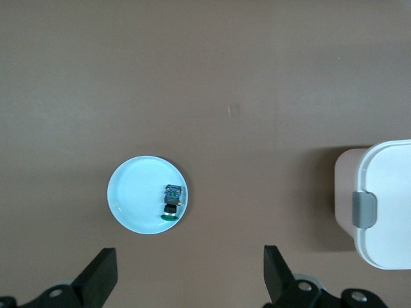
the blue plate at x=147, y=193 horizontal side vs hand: left
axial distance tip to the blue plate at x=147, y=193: 16.5 inches
